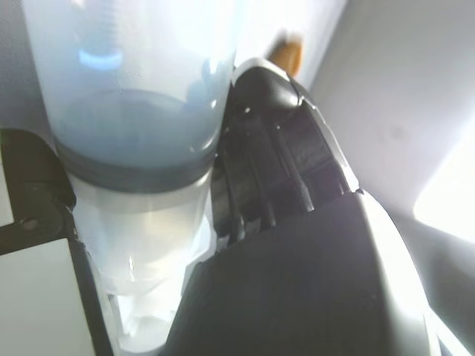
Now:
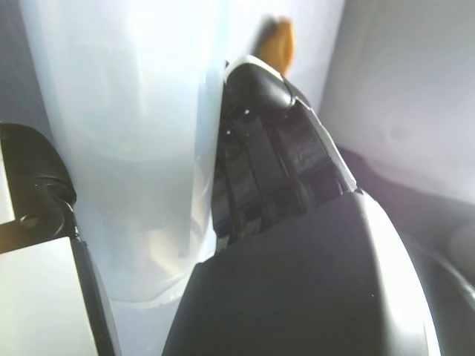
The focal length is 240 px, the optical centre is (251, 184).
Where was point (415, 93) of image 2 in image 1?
[374, 111]
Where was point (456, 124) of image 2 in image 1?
[402, 142]
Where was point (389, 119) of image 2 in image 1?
[349, 131]
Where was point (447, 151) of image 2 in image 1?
[392, 164]
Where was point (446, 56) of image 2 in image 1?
[402, 84]
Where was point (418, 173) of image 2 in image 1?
[367, 181]
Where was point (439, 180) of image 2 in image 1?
[383, 189]
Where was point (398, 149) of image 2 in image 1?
[353, 158]
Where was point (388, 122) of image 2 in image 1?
[348, 134]
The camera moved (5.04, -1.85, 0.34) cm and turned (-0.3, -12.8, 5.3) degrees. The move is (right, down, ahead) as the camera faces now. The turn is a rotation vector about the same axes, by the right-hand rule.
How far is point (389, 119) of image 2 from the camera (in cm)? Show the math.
Same point in image 1: (349, 131)
Lens distortion: small
Without the rotation = (349, 131) rotated by (0.3, 12.8, -5.3) degrees = (413, 110)
Parallax in x = 413 - 389 = 24 px
Pixels from centre = 413 - 251 = 162 px
Depth = (focal length · move right - pixels from centre · move ahead) / parallax = (240 · 5.04 - 162 · 0.34) / 24 = (1209.6 - 55.08) / 24 = 1154.52 / 24 = 48.1 cm
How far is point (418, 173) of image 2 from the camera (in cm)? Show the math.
Same point in image 1: (367, 181)
Lens distortion: small
Without the rotation = (367, 181) rotated by (0.3, 12.8, -5.3) degrees = (441, 164)
Parallax in x = 441 - 418 = 23 px
Pixels from centre = 441 - 251 = 190 px
Depth = (focal length · move right - pixels from centre · move ahead) / parallax = (240 · 5.04 - 190 · 0.34) / 23 = (1209.6 - 64.6) / 23 = 1145 / 23 = 49.8 cm
